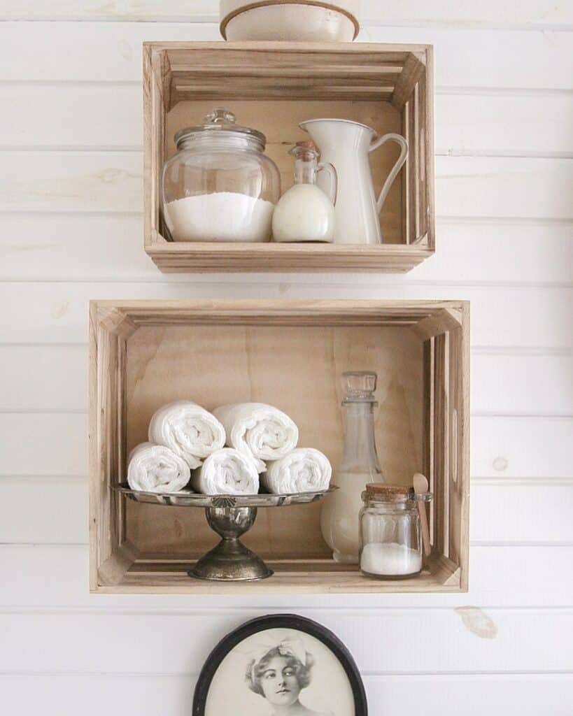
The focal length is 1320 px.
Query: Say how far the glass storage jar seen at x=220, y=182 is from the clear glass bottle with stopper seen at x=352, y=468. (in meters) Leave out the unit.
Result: 0.37
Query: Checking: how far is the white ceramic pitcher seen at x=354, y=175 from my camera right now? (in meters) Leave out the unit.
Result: 1.55
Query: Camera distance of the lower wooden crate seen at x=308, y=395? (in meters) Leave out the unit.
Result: 1.65
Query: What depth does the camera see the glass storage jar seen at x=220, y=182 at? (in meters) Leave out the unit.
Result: 1.47
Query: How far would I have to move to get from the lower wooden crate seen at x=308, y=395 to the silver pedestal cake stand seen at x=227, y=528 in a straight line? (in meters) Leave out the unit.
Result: 0.22
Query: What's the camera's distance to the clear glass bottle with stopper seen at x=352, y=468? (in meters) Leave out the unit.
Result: 1.57
